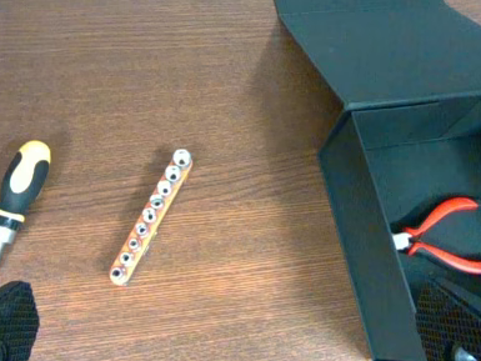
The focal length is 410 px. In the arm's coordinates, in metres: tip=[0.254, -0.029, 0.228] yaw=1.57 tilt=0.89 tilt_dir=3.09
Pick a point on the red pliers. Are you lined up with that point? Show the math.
Red pliers: at (469, 265)
Spot straight below the gripper: (206, 331)
Gap right in the image ≈ 0.215 m
Gap up in the image ≈ 0.052 m
Image right, in the arm's axes = (cos(yaw), sin(yaw)) = (cos(1.57), sin(1.57)) = (0.001, 1.000)
Image up, in the arm's axes = (-sin(yaw), cos(yaw)) = (-1.000, 0.001)
Move = gap right × image right + gap up × image up = 0.215 × (0.001, 1.000) + 0.052 × (-1.000, 0.001) = (-0.052, 0.215) m
Target = tip + move = (0.254, -0.029) + (-0.052, 0.215) = (0.202, 0.186) m
Length of the move = √((-0.052)² + 0.215²) = 0.221 m
Lined up (within 0.02 m)? 0.221 ≥ 0.02, so no
